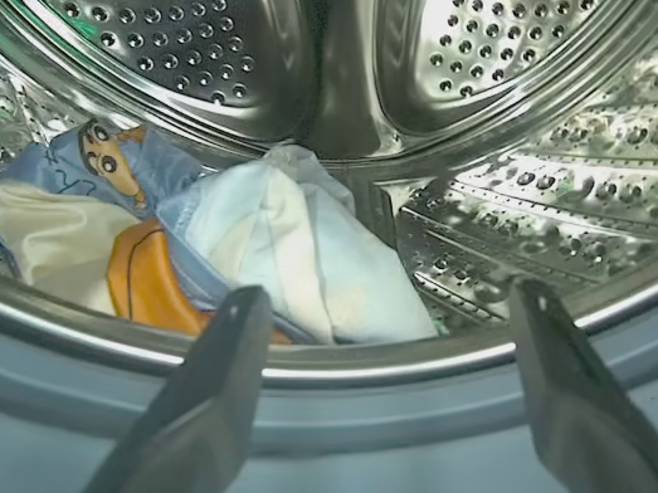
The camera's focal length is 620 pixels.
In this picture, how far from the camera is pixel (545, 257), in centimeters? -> 34.9
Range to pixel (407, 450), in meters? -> 0.181
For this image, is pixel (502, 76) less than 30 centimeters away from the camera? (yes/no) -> no
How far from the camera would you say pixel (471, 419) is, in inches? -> 7.3
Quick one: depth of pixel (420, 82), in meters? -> 0.410
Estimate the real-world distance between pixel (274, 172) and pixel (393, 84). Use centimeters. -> 16.1
